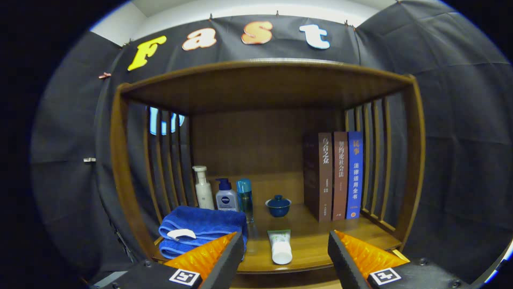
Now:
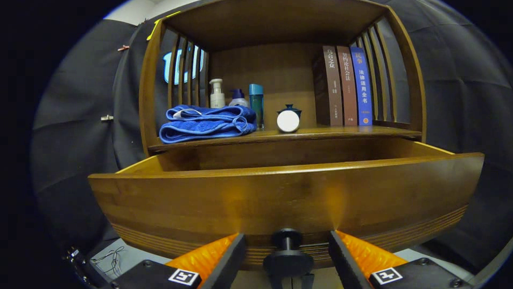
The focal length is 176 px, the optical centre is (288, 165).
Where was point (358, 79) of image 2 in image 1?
[351, 174]
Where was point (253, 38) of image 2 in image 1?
[238, 107]
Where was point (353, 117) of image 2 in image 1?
[342, 212]
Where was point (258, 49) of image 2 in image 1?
[244, 118]
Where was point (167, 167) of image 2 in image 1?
hidden
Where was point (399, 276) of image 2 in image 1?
on the gripper
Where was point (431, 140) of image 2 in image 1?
hidden
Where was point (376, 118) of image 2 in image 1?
[364, 208]
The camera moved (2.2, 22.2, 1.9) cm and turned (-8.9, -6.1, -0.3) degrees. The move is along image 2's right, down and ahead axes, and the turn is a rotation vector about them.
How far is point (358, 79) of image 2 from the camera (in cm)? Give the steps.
In image 1: (351, 174)
Lens distortion: too large to triangulate
Estimated depth ≈ 38.7 cm
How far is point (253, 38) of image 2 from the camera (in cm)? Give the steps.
In image 1: (238, 107)
Lens distortion: too large to triangulate
Estimated depth ≈ 43.4 cm
